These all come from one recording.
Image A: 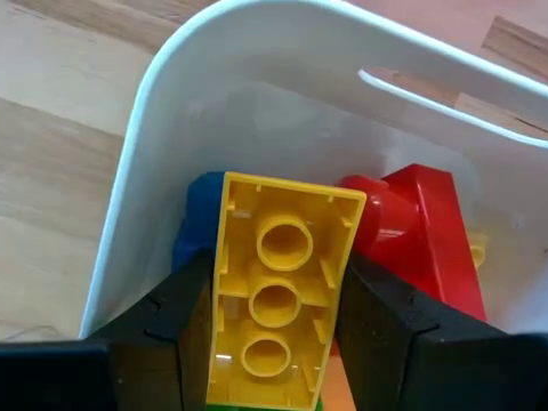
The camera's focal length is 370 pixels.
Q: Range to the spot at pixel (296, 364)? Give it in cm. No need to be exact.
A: 11
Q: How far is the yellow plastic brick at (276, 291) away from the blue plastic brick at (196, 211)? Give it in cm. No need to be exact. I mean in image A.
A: 4
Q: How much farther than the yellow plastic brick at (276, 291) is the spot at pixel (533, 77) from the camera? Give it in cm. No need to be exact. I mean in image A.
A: 5
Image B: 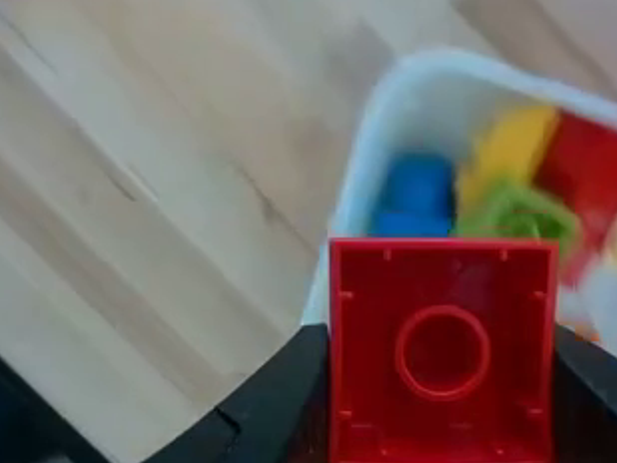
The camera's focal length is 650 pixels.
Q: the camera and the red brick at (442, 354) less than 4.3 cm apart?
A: No
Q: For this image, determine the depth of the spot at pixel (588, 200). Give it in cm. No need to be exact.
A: 23
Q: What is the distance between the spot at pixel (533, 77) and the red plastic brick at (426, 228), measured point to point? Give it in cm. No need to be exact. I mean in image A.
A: 9
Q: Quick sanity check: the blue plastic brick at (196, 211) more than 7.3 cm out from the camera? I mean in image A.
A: Yes
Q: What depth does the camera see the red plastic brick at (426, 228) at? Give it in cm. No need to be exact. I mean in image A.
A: 11
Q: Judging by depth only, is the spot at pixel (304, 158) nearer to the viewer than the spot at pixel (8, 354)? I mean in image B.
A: Yes
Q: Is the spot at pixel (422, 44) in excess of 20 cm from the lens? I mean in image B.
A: Yes
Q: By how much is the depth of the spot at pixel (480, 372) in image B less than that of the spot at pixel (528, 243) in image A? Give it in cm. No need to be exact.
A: 9
